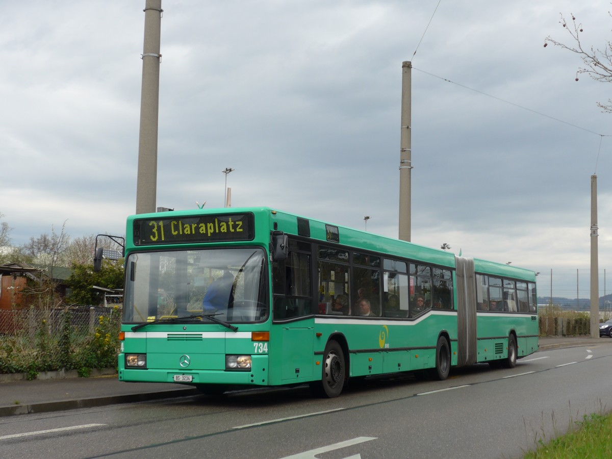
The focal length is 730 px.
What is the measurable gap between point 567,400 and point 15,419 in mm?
8941

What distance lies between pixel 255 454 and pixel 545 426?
14.0 feet

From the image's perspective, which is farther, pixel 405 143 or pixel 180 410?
pixel 405 143

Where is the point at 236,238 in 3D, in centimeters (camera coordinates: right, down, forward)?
(-106, 14, 1126)

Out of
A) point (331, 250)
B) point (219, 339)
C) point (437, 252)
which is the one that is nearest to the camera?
point (219, 339)

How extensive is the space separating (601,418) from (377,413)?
3.29 metres

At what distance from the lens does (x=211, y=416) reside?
1010 centimetres

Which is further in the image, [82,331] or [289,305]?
[82,331]

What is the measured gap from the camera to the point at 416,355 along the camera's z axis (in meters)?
16.4

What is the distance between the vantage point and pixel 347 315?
43.9ft

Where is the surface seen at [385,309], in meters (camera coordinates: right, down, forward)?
(1.61, 1.62, 14.95)

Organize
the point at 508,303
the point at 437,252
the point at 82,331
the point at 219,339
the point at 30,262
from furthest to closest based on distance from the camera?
the point at 30,262, the point at 508,303, the point at 437,252, the point at 82,331, the point at 219,339

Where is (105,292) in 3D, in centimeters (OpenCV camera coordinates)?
(-1016, 320, 3728)

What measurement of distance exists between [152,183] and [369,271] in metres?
4.50

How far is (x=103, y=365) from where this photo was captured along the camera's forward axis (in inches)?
610

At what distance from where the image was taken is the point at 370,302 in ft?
46.9

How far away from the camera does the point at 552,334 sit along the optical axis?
53.2 m

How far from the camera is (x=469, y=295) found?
20.1 m

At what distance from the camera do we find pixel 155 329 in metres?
11.3

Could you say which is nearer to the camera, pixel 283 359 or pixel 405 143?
pixel 283 359

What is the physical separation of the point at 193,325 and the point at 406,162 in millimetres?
10644

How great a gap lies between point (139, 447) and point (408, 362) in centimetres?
939

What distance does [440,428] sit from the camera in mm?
9234
